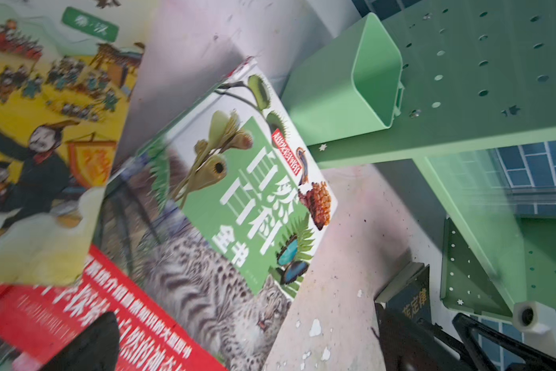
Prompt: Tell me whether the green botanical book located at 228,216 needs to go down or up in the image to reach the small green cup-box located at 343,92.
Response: Up

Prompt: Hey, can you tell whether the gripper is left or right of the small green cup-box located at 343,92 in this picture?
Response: Left

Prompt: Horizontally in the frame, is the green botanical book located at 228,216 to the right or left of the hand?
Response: Left

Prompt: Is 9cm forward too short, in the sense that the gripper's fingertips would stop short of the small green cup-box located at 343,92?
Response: Yes

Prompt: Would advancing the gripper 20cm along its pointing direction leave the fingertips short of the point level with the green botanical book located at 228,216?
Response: No

